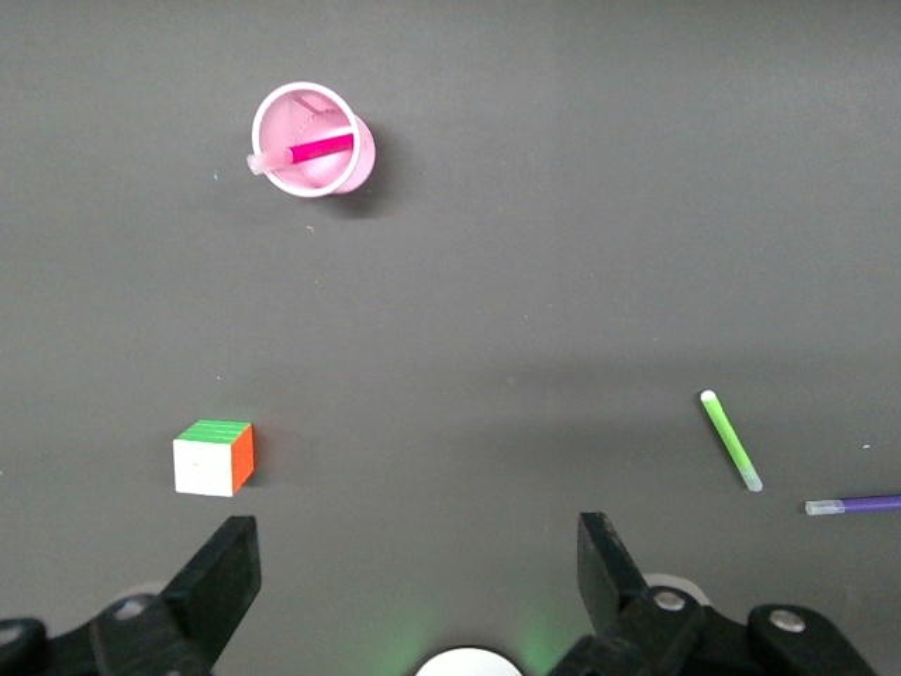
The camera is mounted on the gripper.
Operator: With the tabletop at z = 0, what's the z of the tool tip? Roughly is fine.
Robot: About 43 centimetres
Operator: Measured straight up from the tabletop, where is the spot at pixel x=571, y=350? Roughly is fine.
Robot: About 0 centimetres
